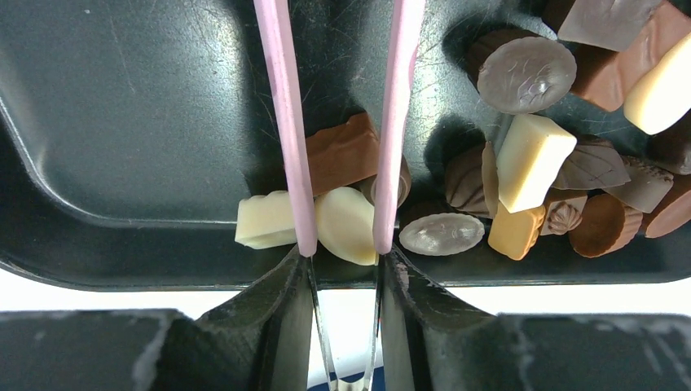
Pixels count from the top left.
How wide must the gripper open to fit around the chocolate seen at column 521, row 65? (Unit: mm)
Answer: 34mm
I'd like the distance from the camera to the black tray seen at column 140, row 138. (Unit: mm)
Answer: 123mm
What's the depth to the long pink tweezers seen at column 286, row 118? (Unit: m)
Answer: 0.094m
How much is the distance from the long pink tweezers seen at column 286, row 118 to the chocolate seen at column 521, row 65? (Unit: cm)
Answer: 7.2cm
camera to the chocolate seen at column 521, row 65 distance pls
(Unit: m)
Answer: 0.106m
